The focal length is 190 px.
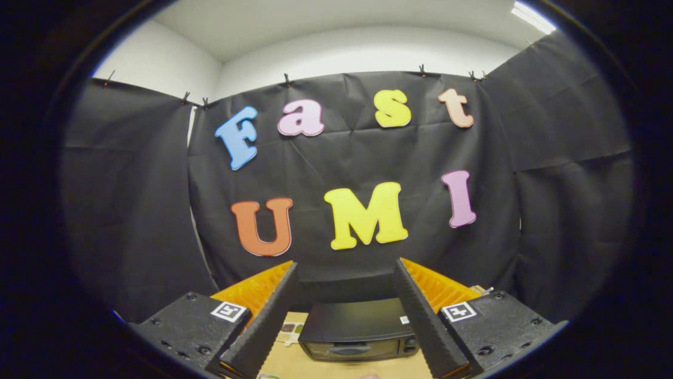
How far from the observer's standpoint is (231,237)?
3.063 feet

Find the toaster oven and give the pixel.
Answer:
(356, 331)

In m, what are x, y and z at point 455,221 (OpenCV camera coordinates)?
(0.650, 0.206, 0.908)

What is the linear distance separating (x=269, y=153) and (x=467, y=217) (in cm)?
117.5

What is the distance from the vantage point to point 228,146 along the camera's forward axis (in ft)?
3.25

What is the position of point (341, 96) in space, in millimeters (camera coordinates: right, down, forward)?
(20, -630, 1030)

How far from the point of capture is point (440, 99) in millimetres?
1013

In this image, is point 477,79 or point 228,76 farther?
point 228,76

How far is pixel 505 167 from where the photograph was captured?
2.980ft

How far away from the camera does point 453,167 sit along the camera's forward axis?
0.95 m

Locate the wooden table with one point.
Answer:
[344,376]

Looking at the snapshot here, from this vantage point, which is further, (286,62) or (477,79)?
(286,62)

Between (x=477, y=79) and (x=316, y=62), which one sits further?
(x=316, y=62)

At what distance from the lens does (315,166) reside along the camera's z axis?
0.98 m

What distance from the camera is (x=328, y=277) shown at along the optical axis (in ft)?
2.97

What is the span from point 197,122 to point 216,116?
0.17 m

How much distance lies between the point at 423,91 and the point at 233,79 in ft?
6.62

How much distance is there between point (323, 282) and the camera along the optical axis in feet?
2.96

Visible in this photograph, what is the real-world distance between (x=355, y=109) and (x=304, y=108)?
0.29 metres
